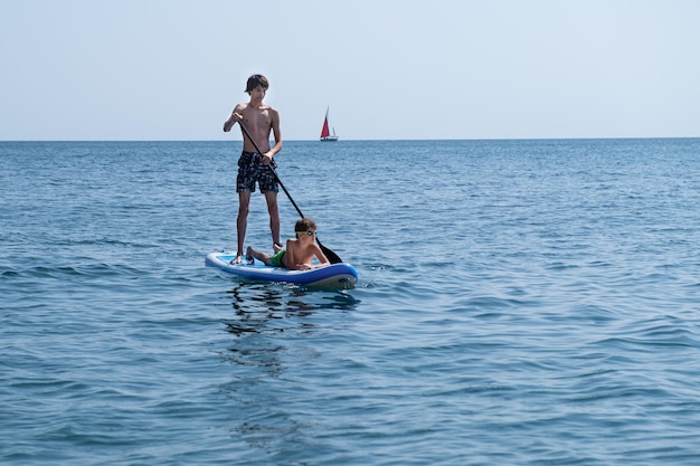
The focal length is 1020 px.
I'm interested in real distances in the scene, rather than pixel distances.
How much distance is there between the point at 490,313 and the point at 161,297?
4.10 meters

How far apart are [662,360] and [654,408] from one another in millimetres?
1717

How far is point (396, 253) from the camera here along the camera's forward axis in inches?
725

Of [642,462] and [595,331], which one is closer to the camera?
[642,462]

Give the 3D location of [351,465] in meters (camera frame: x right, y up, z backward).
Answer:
(0.01, -1.44, -6.34)

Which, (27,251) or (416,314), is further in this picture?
(27,251)

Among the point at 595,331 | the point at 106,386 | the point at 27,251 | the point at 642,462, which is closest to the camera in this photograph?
the point at 642,462

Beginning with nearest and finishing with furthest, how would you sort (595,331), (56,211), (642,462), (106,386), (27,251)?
(642,462) → (106,386) → (595,331) → (27,251) → (56,211)

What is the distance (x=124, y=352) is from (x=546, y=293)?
6159 mm

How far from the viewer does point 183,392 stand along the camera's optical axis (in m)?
7.91

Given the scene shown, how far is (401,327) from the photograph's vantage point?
35.6 ft

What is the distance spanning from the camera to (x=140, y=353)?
9391mm

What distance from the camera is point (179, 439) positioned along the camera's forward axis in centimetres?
677

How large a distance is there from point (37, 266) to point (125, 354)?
6.54 metres

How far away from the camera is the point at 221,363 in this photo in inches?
354

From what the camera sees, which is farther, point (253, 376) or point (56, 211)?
point (56, 211)

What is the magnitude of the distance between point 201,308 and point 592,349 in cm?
459

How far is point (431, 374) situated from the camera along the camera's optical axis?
339 inches

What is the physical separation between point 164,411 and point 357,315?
4.45 m

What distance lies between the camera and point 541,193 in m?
40.9

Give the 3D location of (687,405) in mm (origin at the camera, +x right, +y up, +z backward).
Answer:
(2555, -1305, -7742)

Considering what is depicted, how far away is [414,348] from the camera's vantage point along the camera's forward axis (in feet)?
31.9

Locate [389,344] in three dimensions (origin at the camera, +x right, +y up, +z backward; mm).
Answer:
(385, -1085, -9914)
